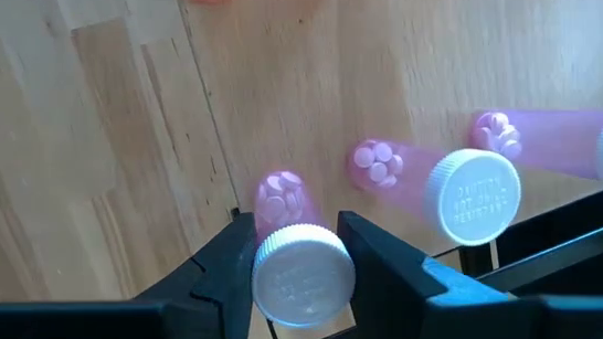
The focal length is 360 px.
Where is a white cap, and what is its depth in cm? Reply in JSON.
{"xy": [303, 265], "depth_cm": 8.4}
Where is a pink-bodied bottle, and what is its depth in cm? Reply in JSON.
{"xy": [455, 188], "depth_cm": 9.4}
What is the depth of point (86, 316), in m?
0.035
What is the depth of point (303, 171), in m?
0.150
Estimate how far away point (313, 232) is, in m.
0.086
